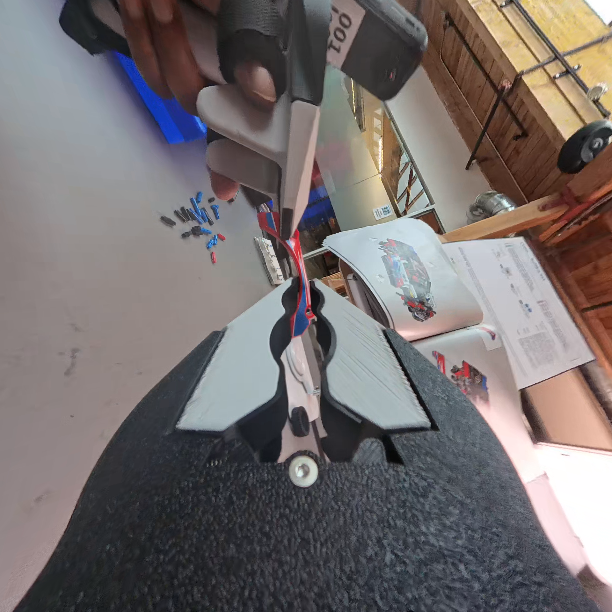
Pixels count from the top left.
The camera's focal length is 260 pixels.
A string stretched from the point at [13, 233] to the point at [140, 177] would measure 14.0 cm.
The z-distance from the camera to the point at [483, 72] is 353.6 cm.
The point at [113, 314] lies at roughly 17.4 cm from the camera.
